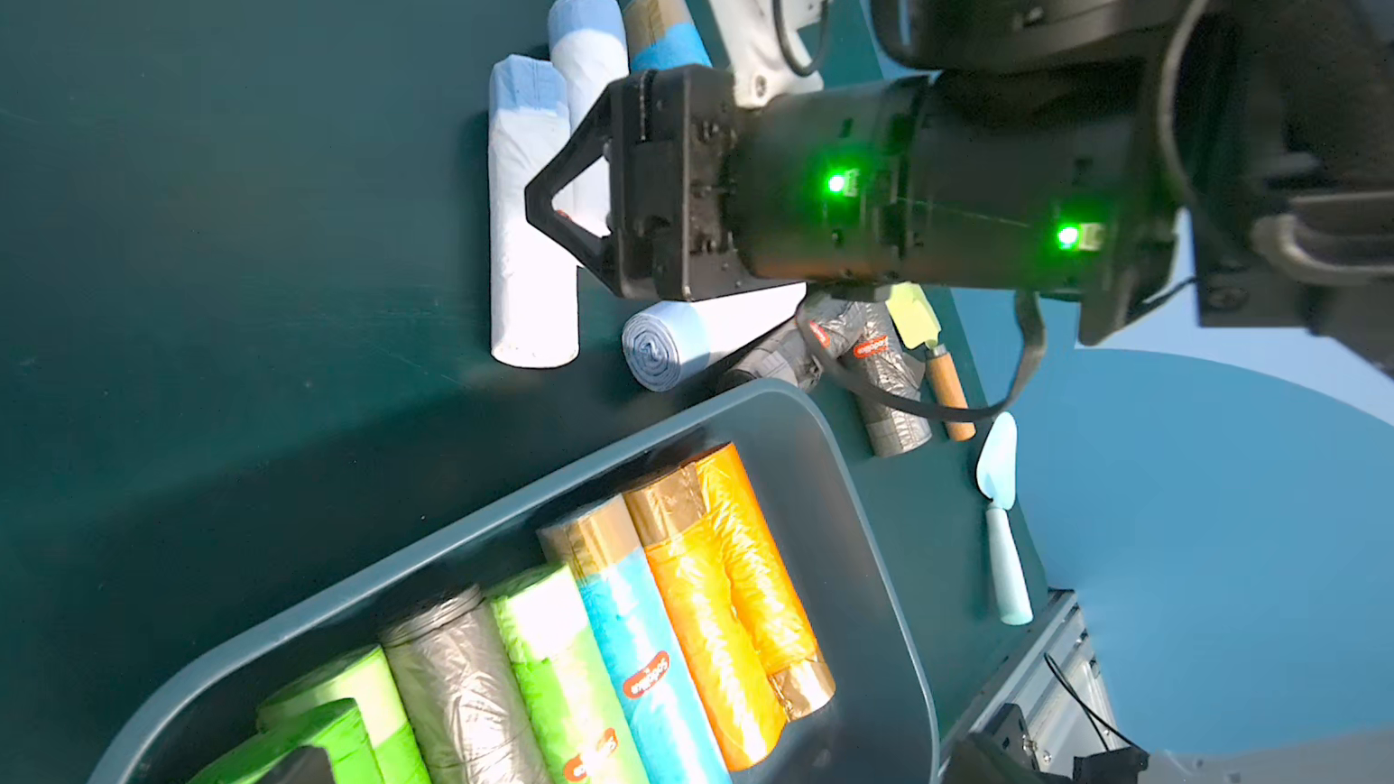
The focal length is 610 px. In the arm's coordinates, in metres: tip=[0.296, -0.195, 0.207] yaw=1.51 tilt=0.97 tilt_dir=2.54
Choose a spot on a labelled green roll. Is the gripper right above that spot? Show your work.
Labelled green roll: at (358, 676)
Going straight down, the gripper lands at: (372, 682)
Gap right in the image ≈ -0.005 m
Gap up in the image ≈ 0.002 m
Image right, in the arm's axes = (cos(yaw), sin(yaw)) = (cos(1.51), sin(1.51)) = (0.061, 0.998)
Image up, in the arm's axes = (-sin(yaw), cos(yaw)) = (-0.998, 0.061)
Move = gap right × image right + gap up × image up = -0.005 × (0.061, 0.998) + 0.002 × (-0.998, 0.061) = (-0.002, -0.005) m
Goal = tip + move = (0.296, -0.195) + (-0.002, -0.005) = (0.294, -0.200) m
Length of the move = √((-0.002)² + (-0.005)²) = 0.005 m
Lined up (within 0.02 m)? 0.005 < 0.02, so yes
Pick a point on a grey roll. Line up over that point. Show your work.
Grey roll: at (460, 695)
Going straight down, the gripper lands at: (372, 682)
Gap right in the image ≈ 0.029 m
Gap up in the image ≈ -0.005 m
Image right, in the arm's axes = (cos(yaw), sin(yaw)) = (cos(1.51), sin(1.51)) = (0.061, 0.998)
Image up, in the arm's axes = (-sin(yaw), cos(yaw)) = (-0.998, 0.061)
Move = gap right × image right + gap up × image up = 0.029 × (0.061, 0.998) + (-0.005) × (-0.998, 0.061) = (0.007, 0.029) m
Goal = tip + move = (0.296, -0.195) + (0.007, 0.029) = (0.303, -0.166) m
Length of the move = √(0.007² + 0.029²) = 0.030 m
Lined up before the move (within 0.02 m)? 0.030 ≥ 0.02, so no
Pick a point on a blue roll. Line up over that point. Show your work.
Blue roll: at (593, 540)
Going straight down, the gripper lands at: (372, 682)
Gap right in the image ≈ 0.087 m
Gap up in the image ≈ 0.049 m
Image right, in the arm's axes = (cos(yaw), sin(yaw)) = (cos(1.51), sin(1.51)) = (0.061, 0.998)
Image up, in the arm's axes = (-sin(yaw), cos(yaw)) = (-0.998, 0.061)
Move = gap right × image right + gap up × image up = 0.087 × (0.061, 0.998) + 0.049 × (-0.998, 0.061) = (-0.044, 0.090) m
Goal = tip + move = (0.296, -0.195) + (-0.044, 0.090) = (0.252, -0.105) m
Length of the move = √((-0.044)² + 0.090²) = 0.100 m
Lined up before the move (within 0.02 m)? 0.100 ≥ 0.02, so no
